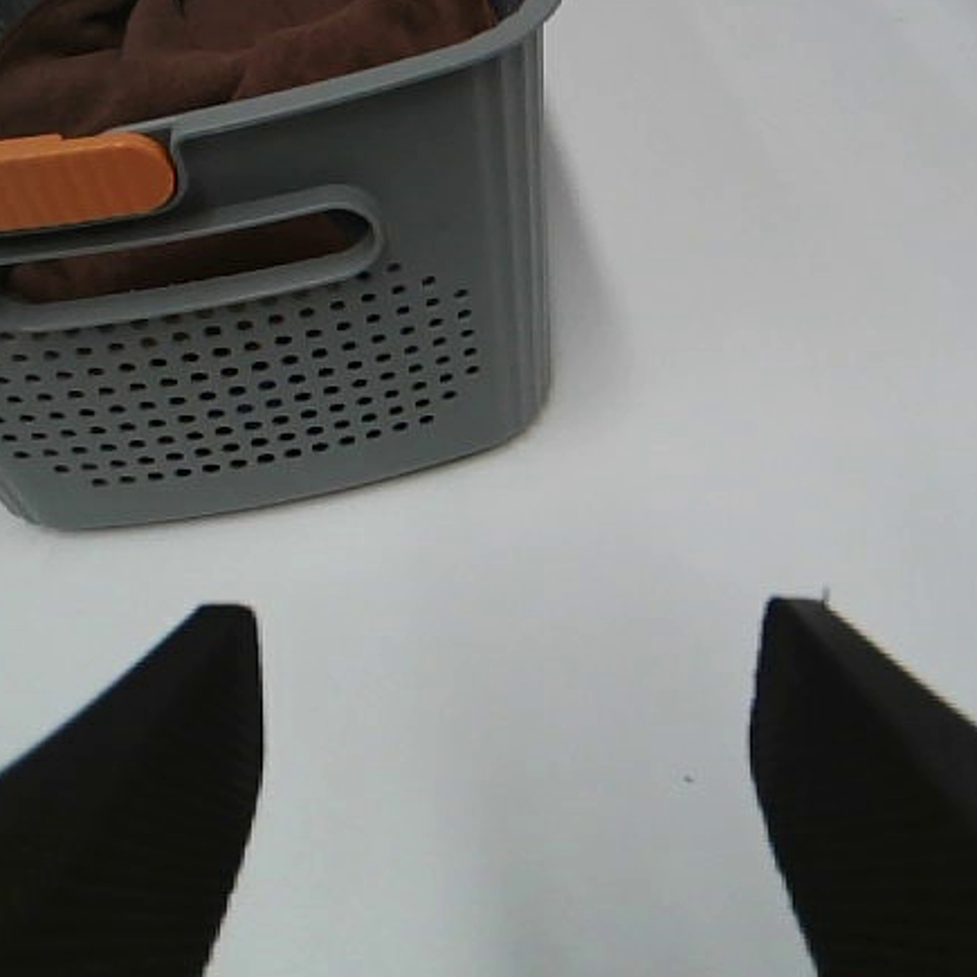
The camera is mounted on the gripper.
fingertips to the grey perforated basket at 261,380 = 280 mm
